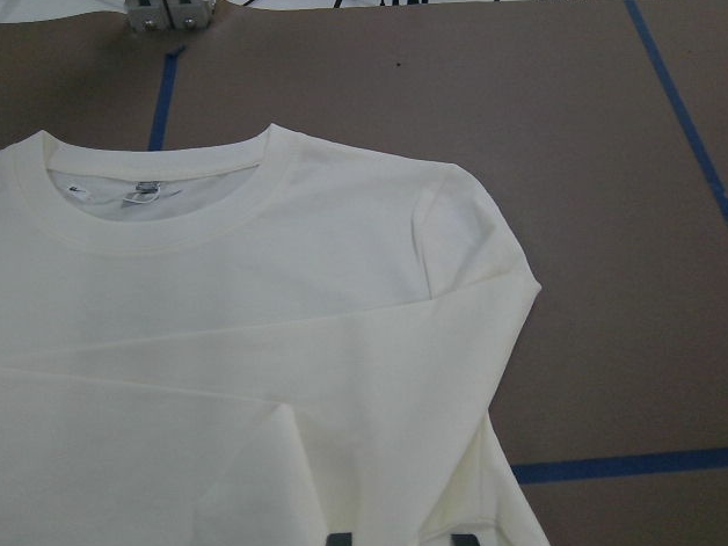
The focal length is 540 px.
Which of the spot at <293, 33> and the spot at <684, 264> is at the greater distance from the camera?
Answer: I think the spot at <293, 33>.
Work out how far the spot at <28, 488> is from the spot at <403, 55>.
Answer: Around 39.7 centimeters, point to point.
Estimate the camera's range to the spot at <267, 108>.
Answer: The depth is 41.7 centimeters.
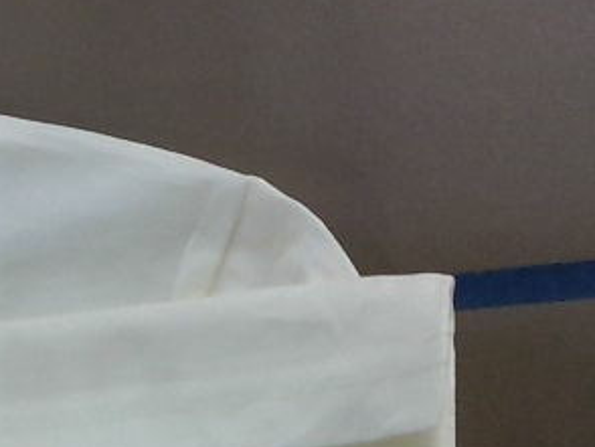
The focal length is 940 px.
Work out how far the spot at <591, 59> is from the spot at <53, 219>.
Answer: Around 16.0 centimeters, point to point.
Estimate the camera's range to the spot at <310, 348>.
Answer: The depth is 24.8 centimeters.
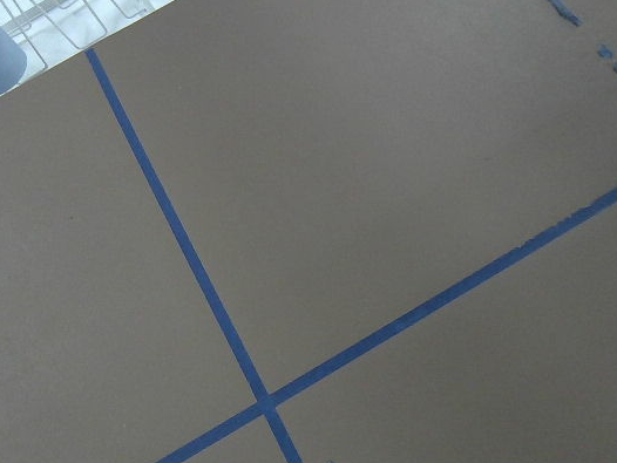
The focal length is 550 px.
Work out how far the spot at <300, 65> is from the spot at <231, 28>.
Answer: Around 8.6 centimeters, point to point.
Estimate the camera's range to the spot at <231, 28>.
Answer: The depth is 54.3 centimeters.
